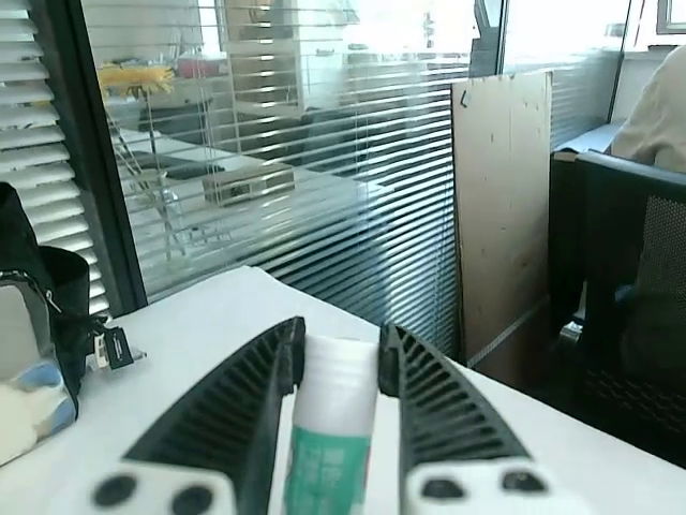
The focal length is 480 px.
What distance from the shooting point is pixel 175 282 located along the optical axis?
70.9 cm

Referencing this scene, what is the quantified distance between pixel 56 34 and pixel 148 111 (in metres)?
0.142

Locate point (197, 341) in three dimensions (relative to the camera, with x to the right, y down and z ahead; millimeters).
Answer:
(-183, 99, 570)

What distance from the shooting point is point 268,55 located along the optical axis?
0.747m

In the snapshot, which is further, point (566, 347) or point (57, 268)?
point (566, 347)

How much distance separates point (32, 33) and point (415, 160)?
0.722m

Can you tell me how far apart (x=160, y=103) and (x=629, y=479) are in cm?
66.3

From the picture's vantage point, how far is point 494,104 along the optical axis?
1.037 m

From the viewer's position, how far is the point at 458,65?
3.553 feet

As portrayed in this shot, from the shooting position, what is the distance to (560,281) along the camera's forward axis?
4.504 ft

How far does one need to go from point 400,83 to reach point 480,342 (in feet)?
2.155

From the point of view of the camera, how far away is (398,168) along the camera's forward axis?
40.19 inches

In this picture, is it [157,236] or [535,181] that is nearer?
[157,236]

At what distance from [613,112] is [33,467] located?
190.1 cm

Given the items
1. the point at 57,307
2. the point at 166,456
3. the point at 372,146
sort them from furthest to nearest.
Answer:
1. the point at 372,146
2. the point at 57,307
3. the point at 166,456

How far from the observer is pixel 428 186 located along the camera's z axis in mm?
1109

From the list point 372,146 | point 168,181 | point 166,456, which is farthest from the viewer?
point 372,146

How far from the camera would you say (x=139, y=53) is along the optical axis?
2.000ft

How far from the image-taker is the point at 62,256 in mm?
467

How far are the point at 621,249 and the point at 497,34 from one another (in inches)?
28.07

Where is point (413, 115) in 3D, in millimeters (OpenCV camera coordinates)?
(126, -300, 1017)

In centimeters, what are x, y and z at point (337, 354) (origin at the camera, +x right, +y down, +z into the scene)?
(-0.4, 2.6, 12.9)

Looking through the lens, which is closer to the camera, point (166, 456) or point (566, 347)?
point (166, 456)
